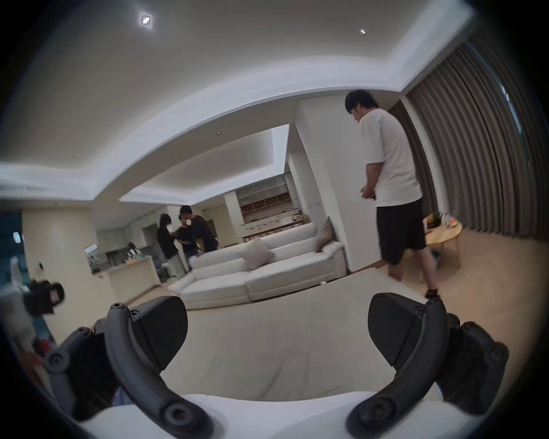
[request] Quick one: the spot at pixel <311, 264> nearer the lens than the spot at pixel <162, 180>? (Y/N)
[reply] Y
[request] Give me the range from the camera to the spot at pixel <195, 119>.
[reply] That's 166 cm.
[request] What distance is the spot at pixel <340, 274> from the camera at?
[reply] It's roughly 192 cm from the lens.
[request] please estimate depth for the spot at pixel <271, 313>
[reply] Depth: 93 cm.
